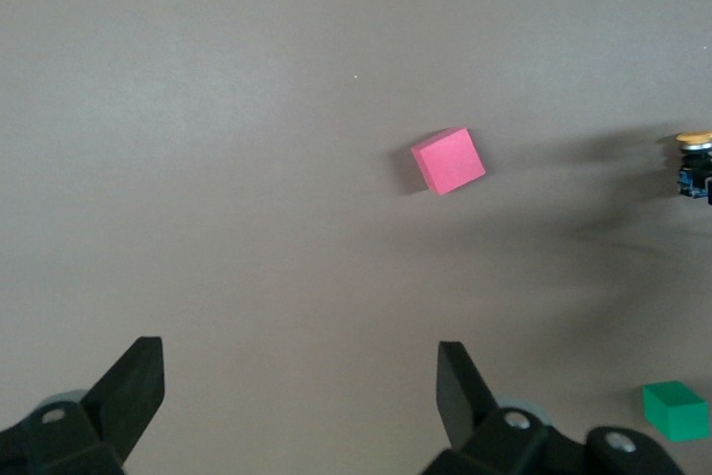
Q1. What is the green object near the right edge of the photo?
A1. A green block

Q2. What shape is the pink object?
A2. The pink object is a cube.

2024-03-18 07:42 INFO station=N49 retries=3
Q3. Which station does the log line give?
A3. The log line gives the station as N49.

Q4. Is the pink cube located at column 447, row 160 located at the right of the gripper, in this picture? Reply YES or NO.
A4. YES.

Q5. how far do the fingers have to go forward to get to the pink cube located at column 447, row 160
A5. Roughly 15.0 inches.

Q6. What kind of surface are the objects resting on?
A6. They are resting on a plain, smooth, greyish surface.

